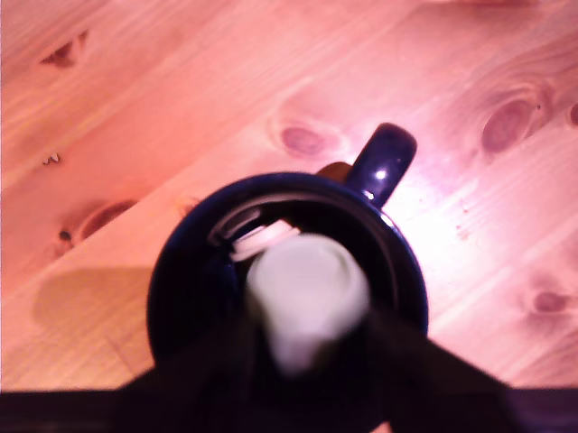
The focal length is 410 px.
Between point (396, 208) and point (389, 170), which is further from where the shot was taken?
Point (396, 208)
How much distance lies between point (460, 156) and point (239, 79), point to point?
12.2 cm
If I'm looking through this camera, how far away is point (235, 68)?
21.6 cm
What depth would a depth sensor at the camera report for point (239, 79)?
21.6 cm
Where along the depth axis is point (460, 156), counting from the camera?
21.4 cm
